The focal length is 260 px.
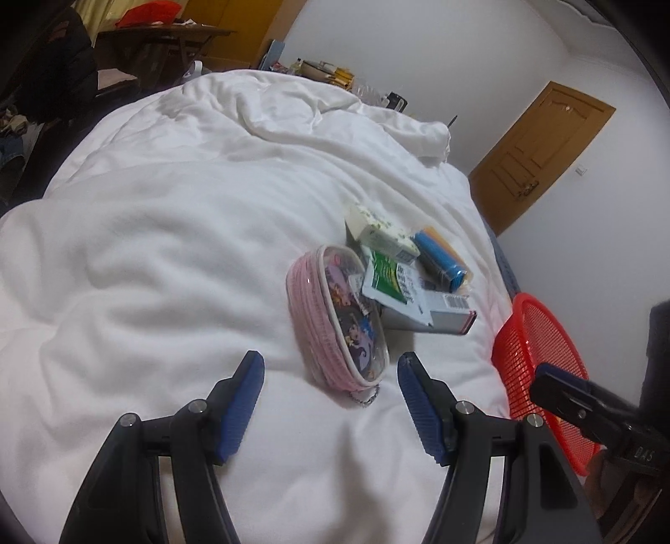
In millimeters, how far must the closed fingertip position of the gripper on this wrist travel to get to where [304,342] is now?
35

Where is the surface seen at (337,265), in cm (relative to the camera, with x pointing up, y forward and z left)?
(1.6, 17.2, -0.5)

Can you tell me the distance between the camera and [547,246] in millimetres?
1271

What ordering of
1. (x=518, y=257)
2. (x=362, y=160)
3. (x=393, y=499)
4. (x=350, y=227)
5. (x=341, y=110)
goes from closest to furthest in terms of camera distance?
1. (x=393, y=499)
2. (x=350, y=227)
3. (x=362, y=160)
4. (x=341, y=110)
5. (x=518, y=257)

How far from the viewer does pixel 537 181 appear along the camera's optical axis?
1.43 meters

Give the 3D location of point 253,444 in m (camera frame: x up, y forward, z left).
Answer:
(-0.077, 0.106, 0.038)

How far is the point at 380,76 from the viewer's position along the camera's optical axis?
1.62 meters

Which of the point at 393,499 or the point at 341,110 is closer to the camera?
the point at 393,499

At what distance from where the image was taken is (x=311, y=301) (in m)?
0.15

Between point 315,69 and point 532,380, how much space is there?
2.13 m

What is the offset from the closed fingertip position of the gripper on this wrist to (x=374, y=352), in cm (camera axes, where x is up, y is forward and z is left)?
(-0.8, 3.7, -3.0)

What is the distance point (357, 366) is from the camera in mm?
147

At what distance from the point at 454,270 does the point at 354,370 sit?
160 mm

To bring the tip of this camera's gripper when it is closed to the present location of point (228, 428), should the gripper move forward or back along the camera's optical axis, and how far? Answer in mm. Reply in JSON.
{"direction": "back", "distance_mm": 60}

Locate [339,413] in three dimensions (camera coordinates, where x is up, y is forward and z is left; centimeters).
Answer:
(-8.1, 15.4, -0.6)

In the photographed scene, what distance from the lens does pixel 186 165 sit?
0.16 m

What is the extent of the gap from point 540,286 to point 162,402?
6.100ft

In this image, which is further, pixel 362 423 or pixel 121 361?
pixel 362 423

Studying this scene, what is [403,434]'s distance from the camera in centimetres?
16.0

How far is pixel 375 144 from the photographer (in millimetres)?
514

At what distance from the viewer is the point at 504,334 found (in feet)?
0.90

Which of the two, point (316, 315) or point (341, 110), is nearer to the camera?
point (316, 315)

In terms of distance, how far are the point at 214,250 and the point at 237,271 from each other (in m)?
0.02

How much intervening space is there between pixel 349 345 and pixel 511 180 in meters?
2.43

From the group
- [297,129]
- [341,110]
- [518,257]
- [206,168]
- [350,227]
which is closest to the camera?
[206,168]

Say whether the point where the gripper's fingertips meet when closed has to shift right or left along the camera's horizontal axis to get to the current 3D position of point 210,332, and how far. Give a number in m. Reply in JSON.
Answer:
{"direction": "left", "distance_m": 0.063}

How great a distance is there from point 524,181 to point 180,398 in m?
2.43
